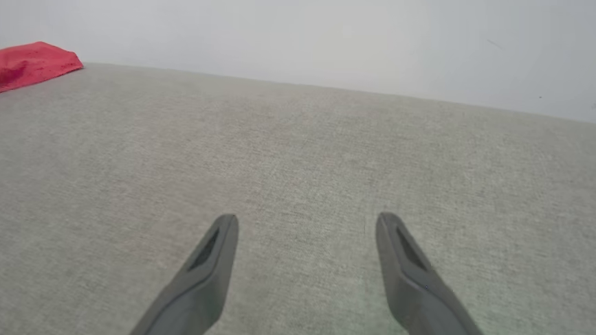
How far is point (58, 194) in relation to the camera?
199mm

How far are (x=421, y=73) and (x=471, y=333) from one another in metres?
0.441

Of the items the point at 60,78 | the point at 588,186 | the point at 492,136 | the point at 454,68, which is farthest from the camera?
the point at 454,68

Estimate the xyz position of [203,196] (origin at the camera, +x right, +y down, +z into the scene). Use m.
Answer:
(-0.053, 0.016, 0.191)

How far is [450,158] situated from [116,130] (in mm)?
239

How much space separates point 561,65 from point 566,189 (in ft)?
0.971

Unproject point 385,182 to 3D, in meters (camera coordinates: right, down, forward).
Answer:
(0.051, 0.009, 0.198)

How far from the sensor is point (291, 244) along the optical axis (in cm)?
16.4

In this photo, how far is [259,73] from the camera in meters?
0.522

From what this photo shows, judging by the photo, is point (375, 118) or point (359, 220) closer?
point (359, 220)

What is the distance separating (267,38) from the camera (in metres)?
0.489

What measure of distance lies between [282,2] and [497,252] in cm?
41.4

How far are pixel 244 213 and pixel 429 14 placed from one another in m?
0.369

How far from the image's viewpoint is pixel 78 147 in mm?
239

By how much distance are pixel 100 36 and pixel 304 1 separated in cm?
37.0

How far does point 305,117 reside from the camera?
0.268m

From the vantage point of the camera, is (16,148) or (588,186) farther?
(16,148)

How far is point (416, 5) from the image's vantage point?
413mm

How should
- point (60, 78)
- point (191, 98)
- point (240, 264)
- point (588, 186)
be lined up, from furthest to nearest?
point (60, 78) > point (191, 98) > point (588, 186) > point (240, 264)

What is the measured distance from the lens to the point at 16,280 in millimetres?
154

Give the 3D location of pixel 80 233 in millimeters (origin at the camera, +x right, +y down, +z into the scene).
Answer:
(-112, 34, 174)

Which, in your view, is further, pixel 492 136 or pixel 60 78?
pixel 60 78

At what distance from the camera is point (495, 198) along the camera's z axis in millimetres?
187
